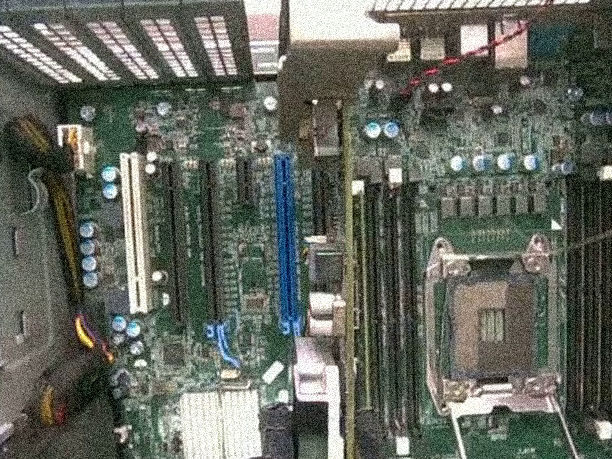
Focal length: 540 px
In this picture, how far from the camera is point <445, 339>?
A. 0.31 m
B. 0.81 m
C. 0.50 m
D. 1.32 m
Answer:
A
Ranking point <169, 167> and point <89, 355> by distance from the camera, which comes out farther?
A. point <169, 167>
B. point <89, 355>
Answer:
A
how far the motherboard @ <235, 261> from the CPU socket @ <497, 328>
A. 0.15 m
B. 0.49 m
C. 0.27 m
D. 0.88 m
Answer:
A
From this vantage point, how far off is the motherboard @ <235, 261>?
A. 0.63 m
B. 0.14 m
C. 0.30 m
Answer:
C
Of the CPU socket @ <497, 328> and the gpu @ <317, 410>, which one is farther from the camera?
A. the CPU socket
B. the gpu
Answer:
A
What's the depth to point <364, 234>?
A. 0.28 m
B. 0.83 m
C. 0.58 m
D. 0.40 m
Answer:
A
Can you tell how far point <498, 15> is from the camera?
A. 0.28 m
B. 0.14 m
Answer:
A
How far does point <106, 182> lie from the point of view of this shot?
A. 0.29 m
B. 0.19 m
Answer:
A
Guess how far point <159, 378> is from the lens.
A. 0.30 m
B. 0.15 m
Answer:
A
